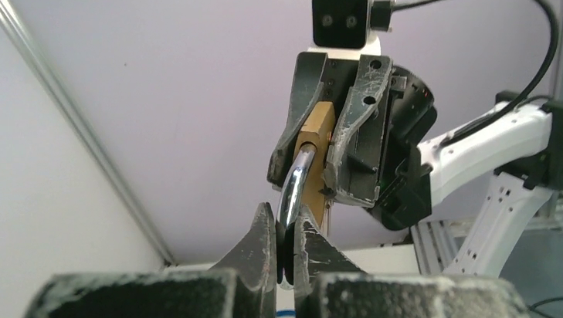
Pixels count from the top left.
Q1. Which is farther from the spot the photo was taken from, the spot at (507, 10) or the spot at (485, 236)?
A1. the spot at (507, 10)

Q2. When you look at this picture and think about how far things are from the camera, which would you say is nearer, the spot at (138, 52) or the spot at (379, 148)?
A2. the spot at (379, 148)

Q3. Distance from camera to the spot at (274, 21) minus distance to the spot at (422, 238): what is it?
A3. about -12.2 cm

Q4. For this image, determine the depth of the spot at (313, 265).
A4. about 7.9 cm

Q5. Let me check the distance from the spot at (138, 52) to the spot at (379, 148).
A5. about 68.1 cm

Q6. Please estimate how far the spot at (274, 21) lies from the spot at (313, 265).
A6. about 63.3 cm

